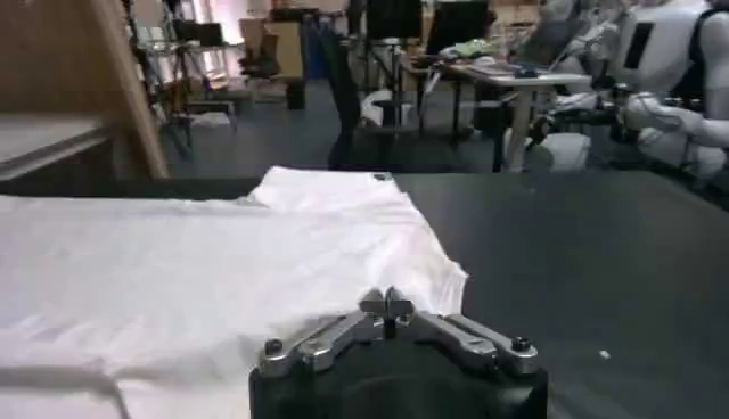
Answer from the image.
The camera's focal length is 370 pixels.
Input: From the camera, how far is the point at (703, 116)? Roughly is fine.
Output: The point at (703, 116) appears at a camera distance of 49 inches.
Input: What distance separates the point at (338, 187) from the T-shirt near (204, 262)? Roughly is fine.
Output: Between the point at (338, 187) and the T-shirt near (204, 262), the distance is 8 inches.
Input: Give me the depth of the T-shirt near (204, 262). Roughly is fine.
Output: The depth at the T-shirt near (204, 262) is 14 inches.
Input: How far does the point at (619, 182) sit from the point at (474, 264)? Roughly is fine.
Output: The point at (474, 264) and the point at (619, 182) sit about 12 inches from each other.
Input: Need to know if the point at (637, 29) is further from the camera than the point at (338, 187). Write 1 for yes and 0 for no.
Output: 1
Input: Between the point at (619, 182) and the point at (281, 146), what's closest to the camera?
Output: The nearer to the camera, of the point at (619, 182) and the point at (281, 146), is the point at (619, 182).
